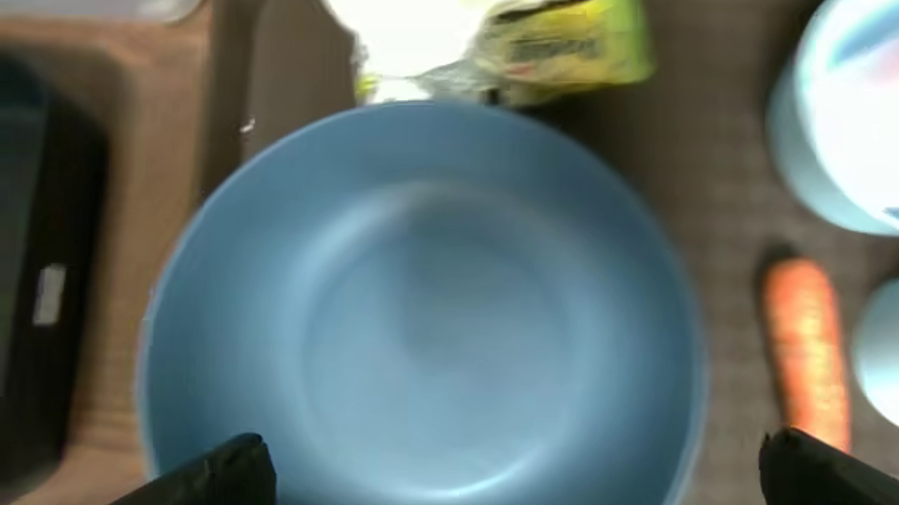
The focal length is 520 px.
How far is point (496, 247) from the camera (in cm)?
23.8
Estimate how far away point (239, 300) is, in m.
0.207
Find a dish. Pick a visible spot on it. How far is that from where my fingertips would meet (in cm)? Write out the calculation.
Where the fingertips would meet: pixel (508, 460), depth: about 9.5 cm
Dish: pixel (424, 322), depth: about 23.2 cm
Forward = object depth - fingertip depth = 23.2 - 9.5 = 13.7 cm
Right of the fingertips: about -3.9 cm
Down from the fingertips: about -1.3 cm
Total distance = sqrt(forward^2 + right^2 + down^2) = sqrt(13.7^2 + (-3.9)^2 + (-1.3)^2) = 14.3 cm
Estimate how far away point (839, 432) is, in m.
0.222
